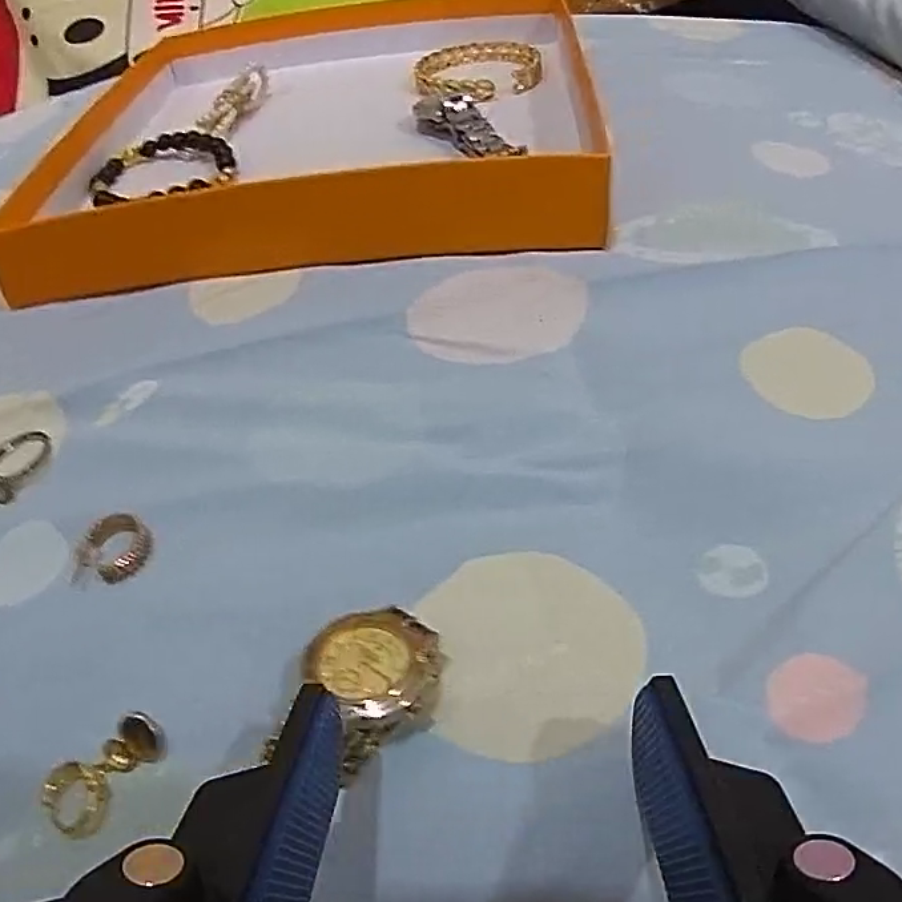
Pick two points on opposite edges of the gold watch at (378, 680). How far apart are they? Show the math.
Real size ≈ 2.3 cm
Edges: (353, 613), (397, 730)
Size in pixels = √((397 − 353)² + (730 − 613)²) = 125 px
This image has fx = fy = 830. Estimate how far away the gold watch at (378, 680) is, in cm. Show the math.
Depth = focal length × real size ÷ size in pixels = 830 × 2.3 ÷ 125 = 15.3 cm
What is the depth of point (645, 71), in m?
0.341
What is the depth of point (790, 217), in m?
0.249
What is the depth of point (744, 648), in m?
0.152
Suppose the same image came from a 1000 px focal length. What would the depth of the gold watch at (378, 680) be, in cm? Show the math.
Depth = focal length × real size ÷ size in pixels = 1000 × 2.3 ÷ 125 = 18.4 cm
